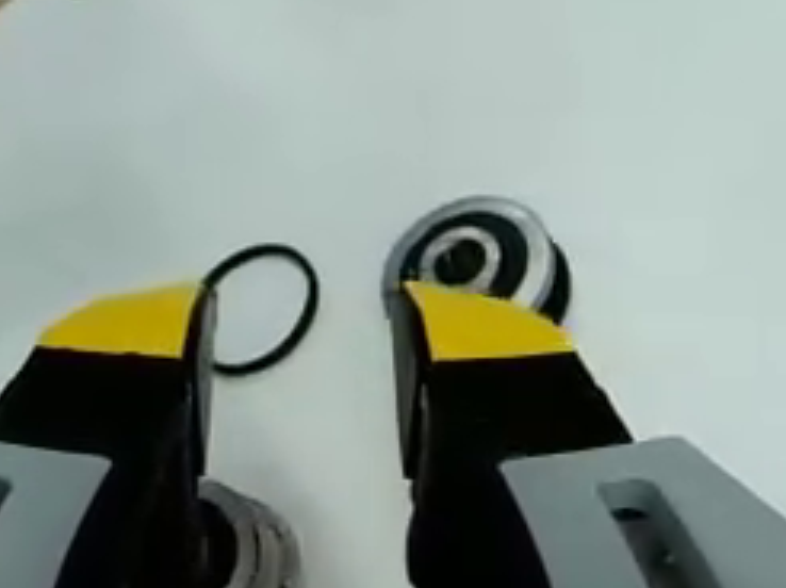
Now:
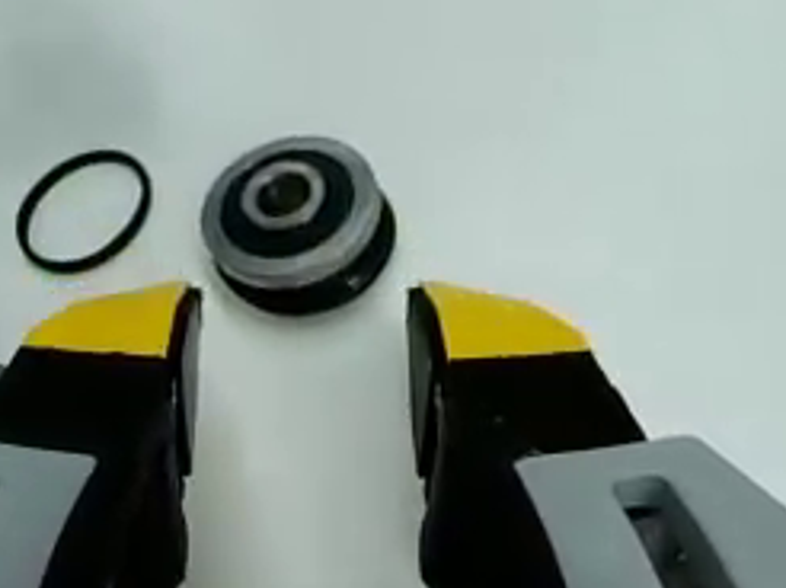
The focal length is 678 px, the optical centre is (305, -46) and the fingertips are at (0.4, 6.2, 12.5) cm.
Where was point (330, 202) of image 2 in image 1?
[507, 265]
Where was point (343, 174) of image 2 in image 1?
[515, 233]
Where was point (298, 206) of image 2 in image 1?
[476, 272]
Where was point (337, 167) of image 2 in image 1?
[508, 227]
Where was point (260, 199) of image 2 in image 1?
[438, 269]
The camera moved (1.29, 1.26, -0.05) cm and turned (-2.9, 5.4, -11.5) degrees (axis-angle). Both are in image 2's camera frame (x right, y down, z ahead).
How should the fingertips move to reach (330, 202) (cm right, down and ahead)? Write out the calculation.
Match in image 1: (507, 265)
Lens distortion: too large to triangulate
Depth ≈ 14.2 cm
Right of the camera ≈ 0.6 cm
Down from the camera ≈ 5.5 cm
From the fingertips = (right, down, depth) - fingertips = (0.6, 5.5, 14.2) - (0.4, 6.2, 12.5) = (0.2, -0.7, 1.7) cm
Is that point where the fingertips would close? no
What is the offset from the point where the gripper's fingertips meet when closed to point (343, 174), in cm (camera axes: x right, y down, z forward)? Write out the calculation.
Match in image 1: (515, 233)
Lens distortion: too large to triangulate
Depth ≈ 14.9 cm
Right of the camera ≈ 0.9 cm
Down from the camera ≈ 5.0 cm
From the fingertips = (right, down, depth) - fingertips = (0.9, 5.0, 14.9) - (0.4, 6.2, 12.5) = (0.5, -1.2, 2.4) cm
Is that point where the fingertips would close? no
